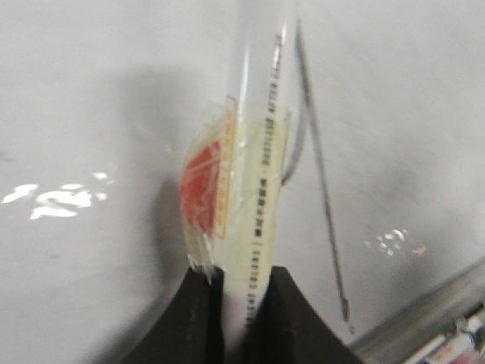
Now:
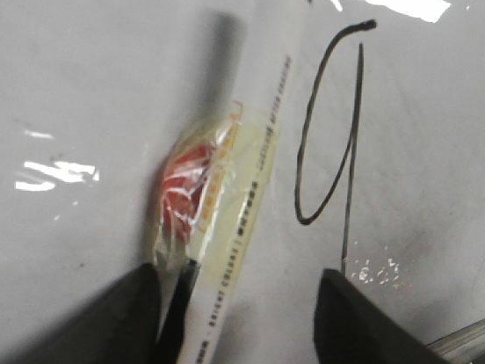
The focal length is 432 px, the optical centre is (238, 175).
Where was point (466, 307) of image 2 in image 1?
[470, 243]
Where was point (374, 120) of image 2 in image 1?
[325, 70]
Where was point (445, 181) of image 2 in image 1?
[414, 120]
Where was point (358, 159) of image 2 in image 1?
[319, 112]
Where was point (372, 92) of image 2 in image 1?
[315, 43]
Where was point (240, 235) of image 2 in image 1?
moved
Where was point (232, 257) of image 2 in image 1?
moved
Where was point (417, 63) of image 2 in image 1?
[355, 8]
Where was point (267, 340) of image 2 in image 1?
hidden
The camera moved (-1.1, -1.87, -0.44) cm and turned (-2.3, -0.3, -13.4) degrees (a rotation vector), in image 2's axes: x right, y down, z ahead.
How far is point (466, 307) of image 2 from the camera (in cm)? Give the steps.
Same point in image 1: (470, 243)
Lens distortion: small
Without the rotation = (470, 243) rotated by (2.3, 0.3, 13.4) degrees = (451, 277)
Parallax in y = 277 - 307 = -30 px
Pixels from centre = 277 - 175 = 102 px
Depth = (focal length · move down - pixels from centre · move ahead) / parallax = (432 · (-1.87) - 102 · (-0.44)) / (-30) = (-807.84 - (-44.88)) / (-30) = -762.96 / (-30) = 25.4 cm
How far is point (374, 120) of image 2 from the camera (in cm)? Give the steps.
Same point in image 1: (325, 70)
Lens distortion: small
Without the rotation = (325, 70) rotated by (2.3, 0.3, 13.4) degrees = (352, 75)
Parallax in y = 75 - 120 = -45 px
Pixels from centre = 75 - 175 = -100 px
Depth = (focal length · move down - pixels from centre · move ahead) / parallax = (432 · (-1.87) - (-100) · (-0.44)) / (-45) = (-807.84 - 44) / (-45) = -851.84 / (-45) = 18.9 cm
